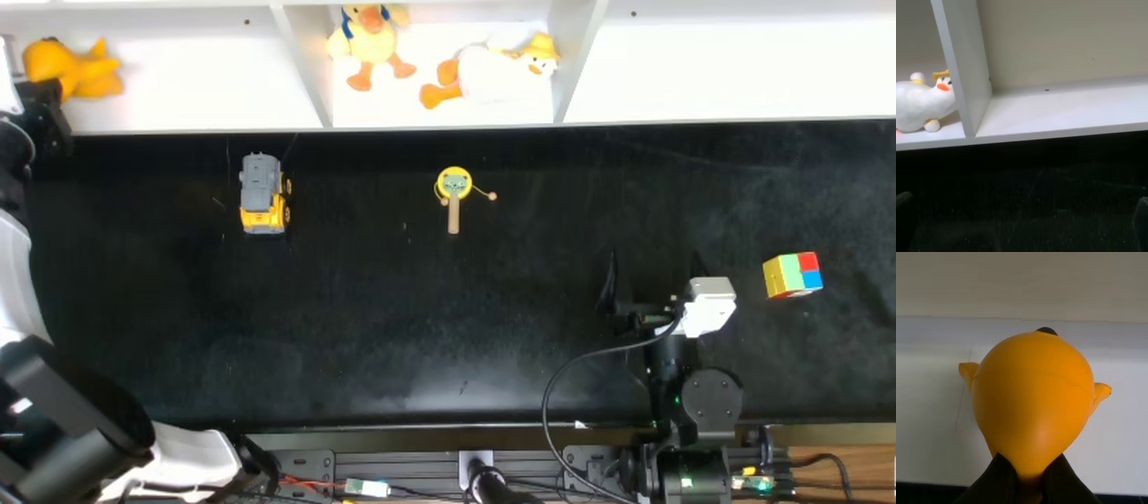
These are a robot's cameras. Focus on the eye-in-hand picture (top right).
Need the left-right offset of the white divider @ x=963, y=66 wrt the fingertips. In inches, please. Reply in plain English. Relative to the jaws, the side-to-side position of the white divider @ x=963, y=66 is 3.3 inches left.
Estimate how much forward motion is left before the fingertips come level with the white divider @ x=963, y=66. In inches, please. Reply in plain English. The forward distance from the fingertips along the tool axis to the white divider @ x=963, y=66 is 8.6 inches.
